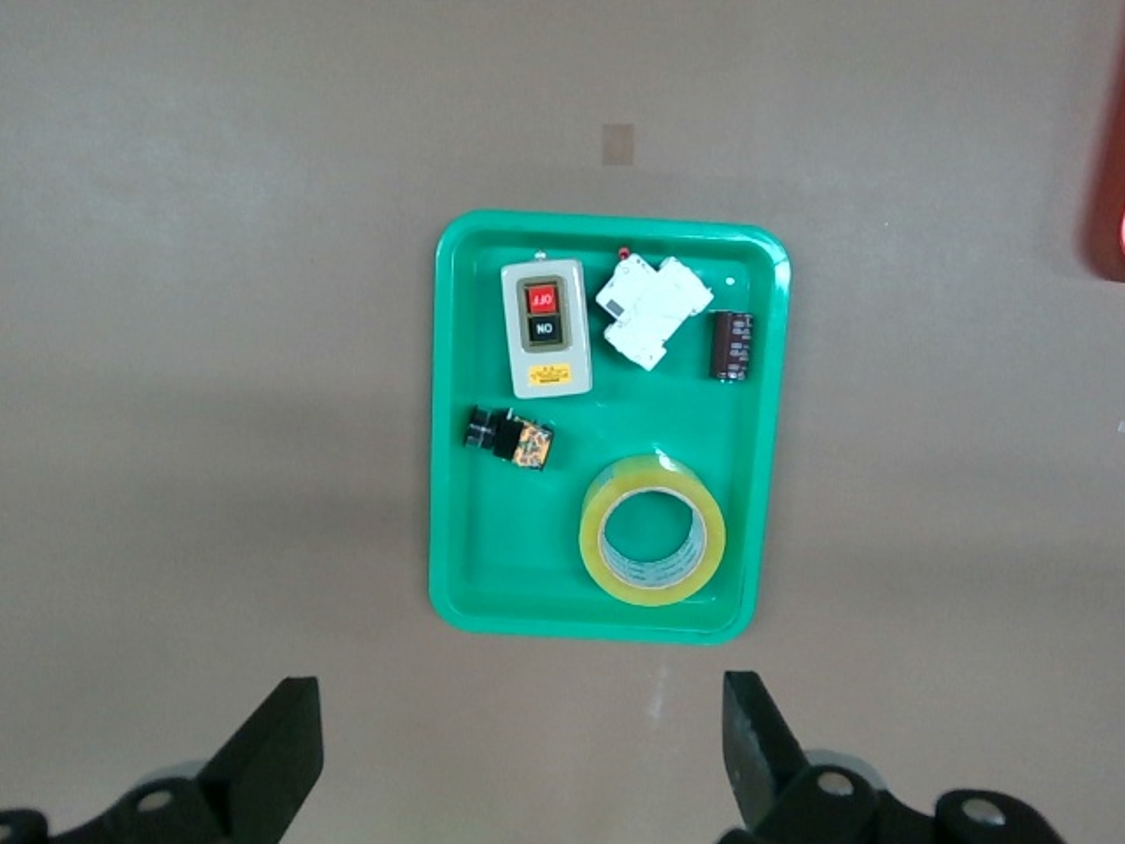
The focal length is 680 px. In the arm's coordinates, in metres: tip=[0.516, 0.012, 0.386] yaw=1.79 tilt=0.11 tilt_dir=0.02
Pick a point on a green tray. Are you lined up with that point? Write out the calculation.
Green tray: pixel (505, 561)
Where the gripper would land: (565, 411)
Error right in the picture ≈ -0.053 m
Error up in the picture ≈ -0.127 m
Picture right, in the arm's axes = (cos(yaw), sin(yaw)) = (cos(1.79), sin(1.79)) = (-0.217, 0.976)
Picture up, in the arm's axes = (-sin(yaw), cos(yaw)) = (-0.976, -0.217)
Move = error right × picture right + error up × picture up = -0.053 × (-0.217, 0.976) + (-0.127) × (-0.976, -0.217) = (0.135, -0.024) m
New position = tip + move = (0.516, 0.012) + (0.135, -0.024) = (0.651, -0.012) m
Length of the move = √(0.135² + (-0.024)²) = 0.137 m
Lined up (within 0.02 m)? 0.137 ≥ 0.02, so no
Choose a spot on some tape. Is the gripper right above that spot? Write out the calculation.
Tape: pixel (674, 579)
Where the gripper would land: (565, 411)
Error right in the picture ≈ 0.082 m
Error up in the picture ≈ -0.125 m
Picture right, in the arm's axes = (cos(yaw), sin(yaw)) = (cos(1.79), sin(1.79)) = (-0.217, 0.976)
Picture up, in the arm's axes = (-sin(yaw), cos(yaw)) = (-0.976, -0.217)
Move = error right × picture right + error up × picture up = 0.082 × (-0.217, 0.976) + (-0.125) × (-0.976, -0.217) = (0.104, 0.107) m
New position = tip + move = (0.516, 0.012) + (0.104, 0.107) = (0.620, 0.119) m
Length of the move = √(0.104² + 0.107²) = 0.149 m
Lined up (within 0.02 m)? 0.149 ≥ 0.02, so no
